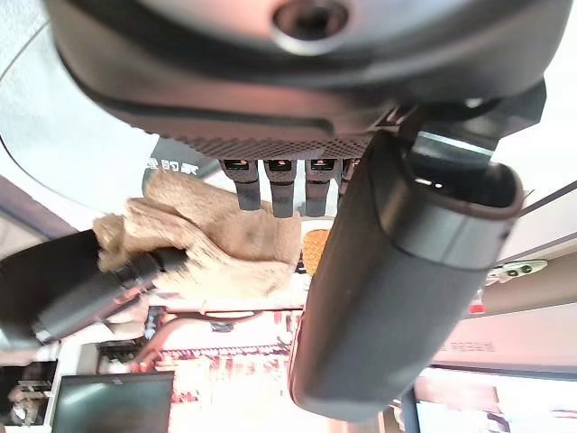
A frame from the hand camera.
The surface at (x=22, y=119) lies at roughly 34 centimetres from the camera.
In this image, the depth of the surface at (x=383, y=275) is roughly 6 centimetres.
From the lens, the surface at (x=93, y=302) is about 23 centimetres away.
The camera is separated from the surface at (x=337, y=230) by 7 centimetres.
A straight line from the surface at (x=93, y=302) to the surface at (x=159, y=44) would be 26 centimetres long.
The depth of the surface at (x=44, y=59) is 28 centimetres.
